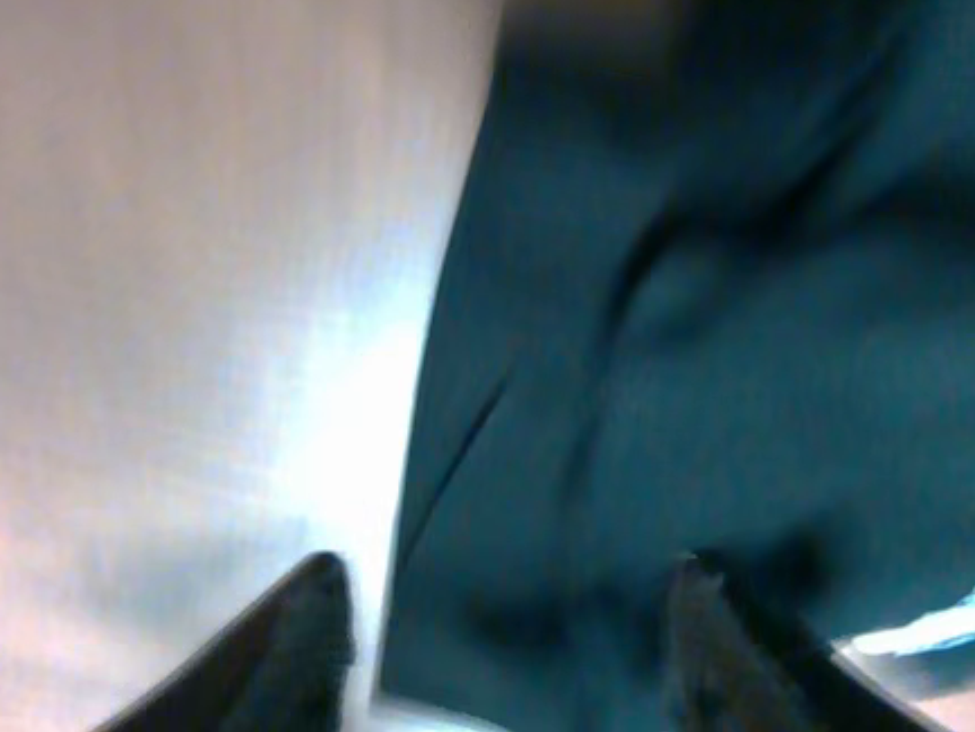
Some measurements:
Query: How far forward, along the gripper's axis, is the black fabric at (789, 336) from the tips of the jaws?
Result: 3.6 in
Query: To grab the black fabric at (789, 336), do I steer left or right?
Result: right
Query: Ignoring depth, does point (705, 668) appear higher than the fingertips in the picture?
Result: no
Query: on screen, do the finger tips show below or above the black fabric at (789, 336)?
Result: below
